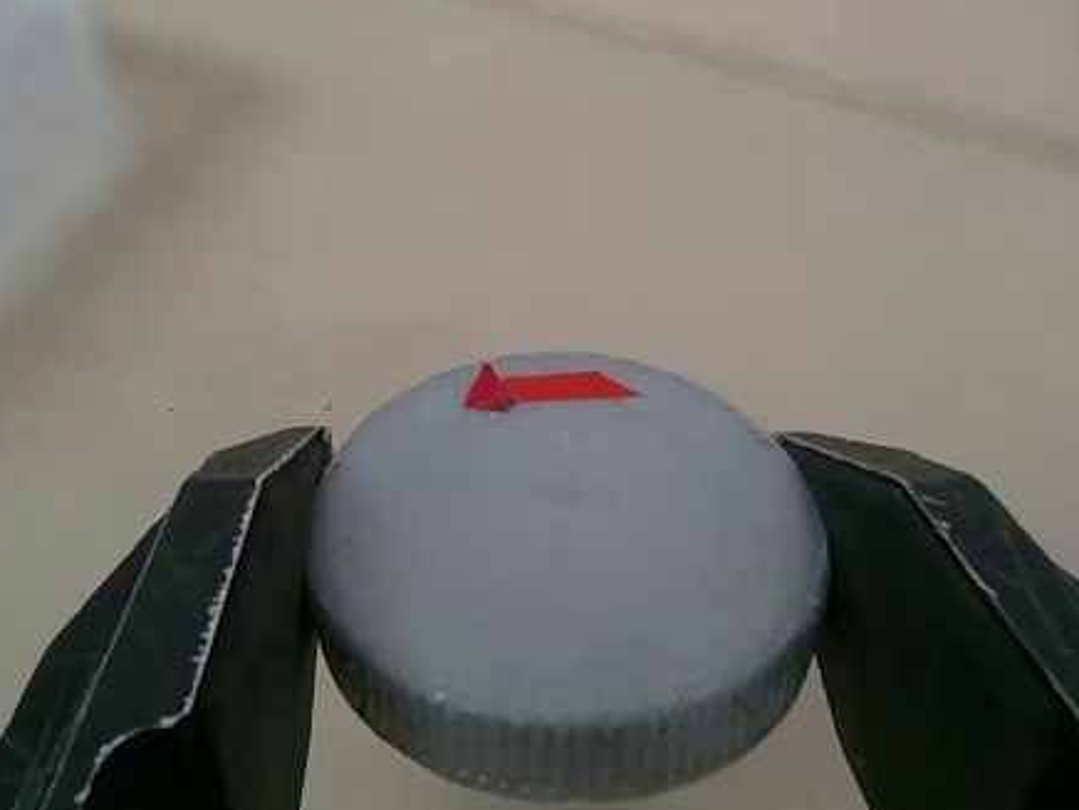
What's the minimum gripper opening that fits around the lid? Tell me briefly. Roughly 44 mm.
